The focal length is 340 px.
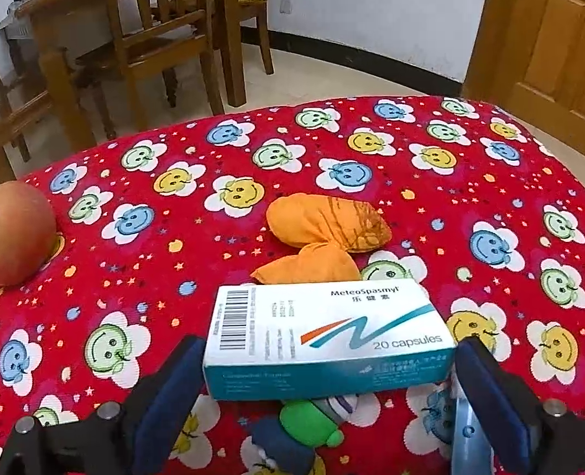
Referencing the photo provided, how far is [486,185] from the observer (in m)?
0.21

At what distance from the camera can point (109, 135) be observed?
4.193ft

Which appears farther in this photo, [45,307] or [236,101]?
[236,101]

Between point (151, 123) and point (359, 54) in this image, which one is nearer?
point (151, 123)

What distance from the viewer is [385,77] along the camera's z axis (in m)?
1.60

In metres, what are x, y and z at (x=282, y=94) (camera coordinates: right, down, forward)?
(-0.058, -0.666, 1.496)

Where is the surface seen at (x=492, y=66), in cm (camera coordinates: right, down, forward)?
(92.7, -84.1, 127.2)

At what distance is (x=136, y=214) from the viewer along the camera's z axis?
20.8 cm

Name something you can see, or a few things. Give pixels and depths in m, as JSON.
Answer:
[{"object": "white-and-teal cardboard medicine box", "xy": [325, 334], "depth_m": 0.114}]

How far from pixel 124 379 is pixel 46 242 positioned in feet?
0.38

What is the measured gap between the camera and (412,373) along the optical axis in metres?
0.11

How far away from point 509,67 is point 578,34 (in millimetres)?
423

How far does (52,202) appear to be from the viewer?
225 millimetres

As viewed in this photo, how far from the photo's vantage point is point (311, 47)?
1.77 meters

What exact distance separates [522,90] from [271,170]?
1.70 m

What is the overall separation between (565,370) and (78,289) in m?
0.27

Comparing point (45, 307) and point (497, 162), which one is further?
point (497, 162)

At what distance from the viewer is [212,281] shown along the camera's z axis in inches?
6.76
